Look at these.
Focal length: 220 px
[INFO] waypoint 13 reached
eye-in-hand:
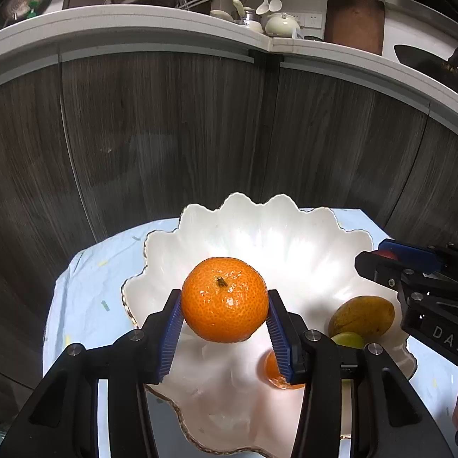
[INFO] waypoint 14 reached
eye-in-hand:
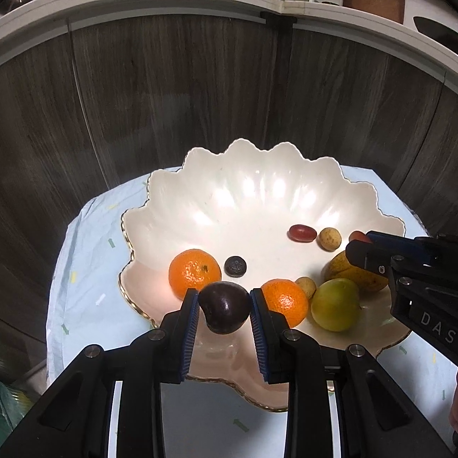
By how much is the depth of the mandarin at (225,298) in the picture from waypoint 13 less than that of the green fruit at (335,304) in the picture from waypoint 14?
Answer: 2.3 inches
